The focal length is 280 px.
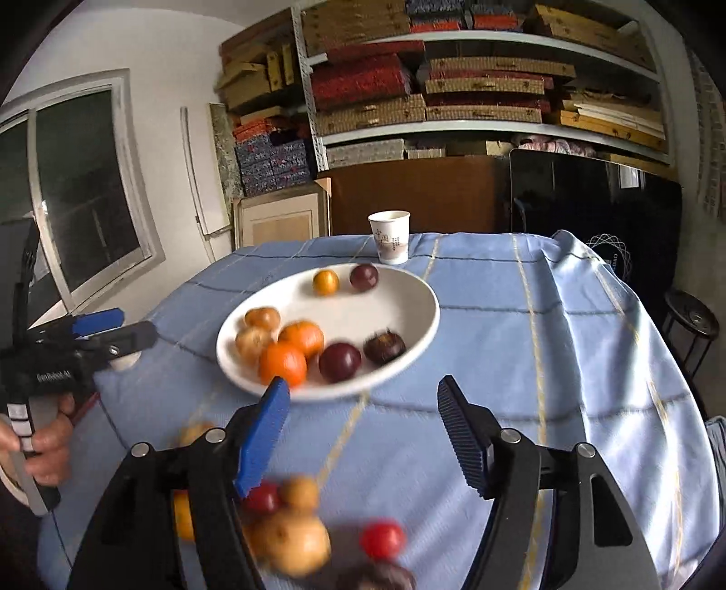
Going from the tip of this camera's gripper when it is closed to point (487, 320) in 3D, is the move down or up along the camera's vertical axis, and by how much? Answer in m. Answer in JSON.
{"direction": "up", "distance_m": 0.024}

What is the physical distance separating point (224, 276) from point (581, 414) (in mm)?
658

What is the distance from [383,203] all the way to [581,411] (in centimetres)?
124.2

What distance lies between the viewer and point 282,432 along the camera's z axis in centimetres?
21.7

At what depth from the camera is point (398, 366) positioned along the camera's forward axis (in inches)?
8.77

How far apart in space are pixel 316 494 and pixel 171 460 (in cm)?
12.4

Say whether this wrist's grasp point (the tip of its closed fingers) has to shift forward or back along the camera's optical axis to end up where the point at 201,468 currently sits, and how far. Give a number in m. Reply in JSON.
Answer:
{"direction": "back", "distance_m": 0.072}

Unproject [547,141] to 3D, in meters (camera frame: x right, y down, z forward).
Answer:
(0.827, -0.764, 0.893)

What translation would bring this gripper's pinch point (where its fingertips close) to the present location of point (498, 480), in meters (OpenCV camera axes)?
(0.036, 0.011, -0.069)

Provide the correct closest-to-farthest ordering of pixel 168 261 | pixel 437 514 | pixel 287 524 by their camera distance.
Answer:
1. pixel 287 524
2. pixel 437 514
3. pixel 168 261

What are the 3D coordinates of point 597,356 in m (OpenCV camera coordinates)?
(0.244, 0.049, 0.215)

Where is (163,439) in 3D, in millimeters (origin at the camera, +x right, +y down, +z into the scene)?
(-208, 134, 209)

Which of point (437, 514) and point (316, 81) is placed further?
point (316, 81)

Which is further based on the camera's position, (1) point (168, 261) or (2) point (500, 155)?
(1) point (168, 261)

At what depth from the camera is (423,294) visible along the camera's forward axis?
324 millimetres

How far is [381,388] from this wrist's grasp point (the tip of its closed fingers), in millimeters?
126

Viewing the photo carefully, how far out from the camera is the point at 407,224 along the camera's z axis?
46.0 centimetres

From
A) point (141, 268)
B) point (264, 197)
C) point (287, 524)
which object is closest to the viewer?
point (287, 524)

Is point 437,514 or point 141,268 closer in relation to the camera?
point 437,514

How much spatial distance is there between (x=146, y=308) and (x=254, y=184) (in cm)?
98.0

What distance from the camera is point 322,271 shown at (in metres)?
0.390

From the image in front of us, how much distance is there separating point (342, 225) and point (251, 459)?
138.6 centimetres

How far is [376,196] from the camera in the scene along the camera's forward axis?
125.4cm

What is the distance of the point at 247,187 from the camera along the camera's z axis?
61.06 inches

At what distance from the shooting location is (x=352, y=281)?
387mm

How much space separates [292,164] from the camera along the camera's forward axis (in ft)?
4.568

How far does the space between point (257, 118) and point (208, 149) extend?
354 mm
